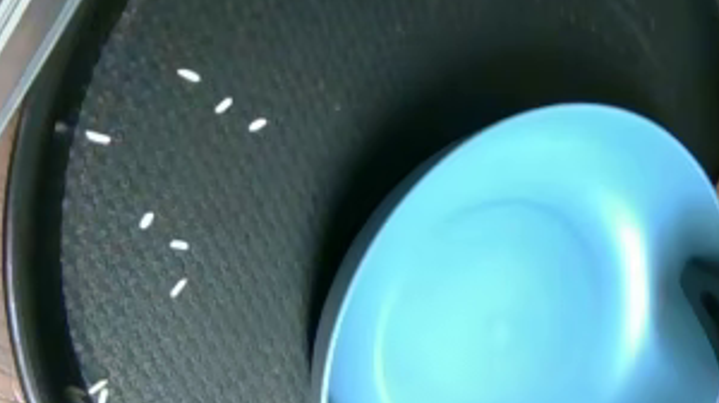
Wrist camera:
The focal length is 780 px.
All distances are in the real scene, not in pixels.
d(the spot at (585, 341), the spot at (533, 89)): 4.8 inches.
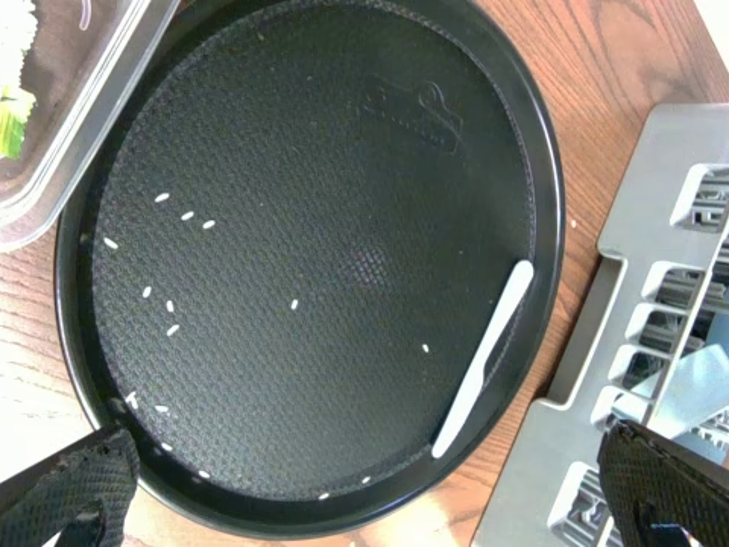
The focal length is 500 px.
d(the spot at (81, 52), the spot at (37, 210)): 4.2 inches.
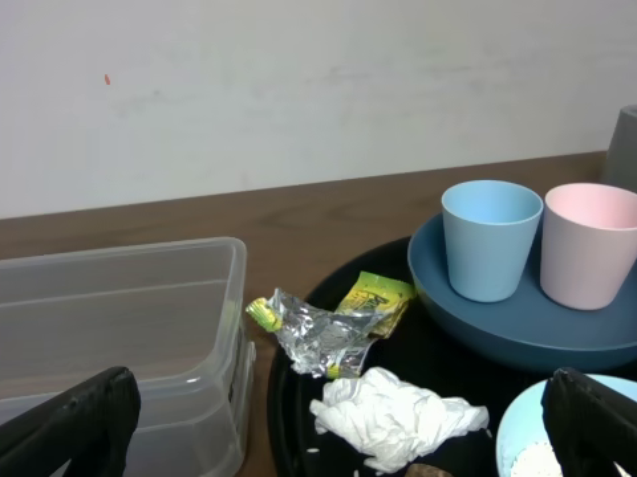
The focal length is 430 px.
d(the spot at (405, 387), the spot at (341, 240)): 8.9 inches.
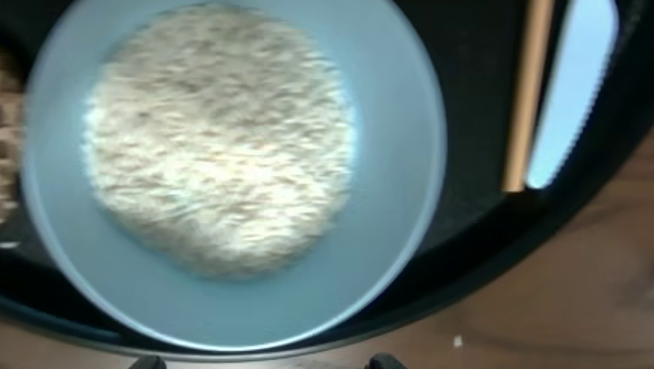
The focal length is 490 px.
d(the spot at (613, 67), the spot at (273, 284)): 6.3 inches.
